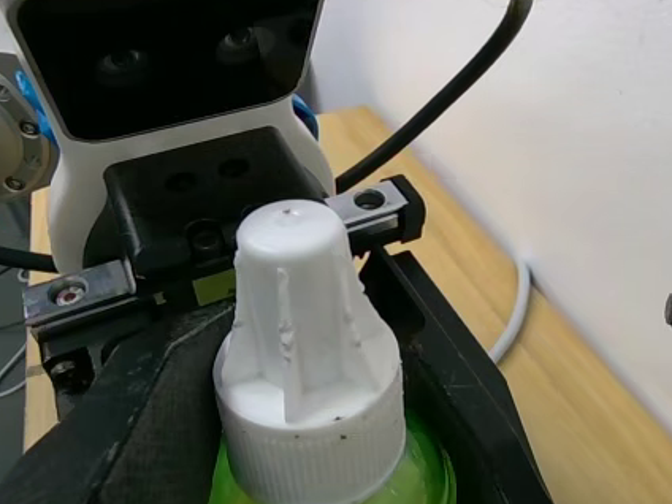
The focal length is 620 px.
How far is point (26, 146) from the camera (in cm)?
20.6
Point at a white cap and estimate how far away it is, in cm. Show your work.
Pixel: (308, 352)
Edge pixels: (216, 363), (398, 353)
Size in the image = sqrt((398 - 216)**2 + (363 - 353)**2) = 182 px
Physical size ~ 2.6 cm
Depth = focal length * physical size / size in the image = 620 * 2.6 / 182 = 8.9 cm
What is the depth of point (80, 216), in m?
0.129
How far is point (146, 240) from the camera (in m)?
0.112
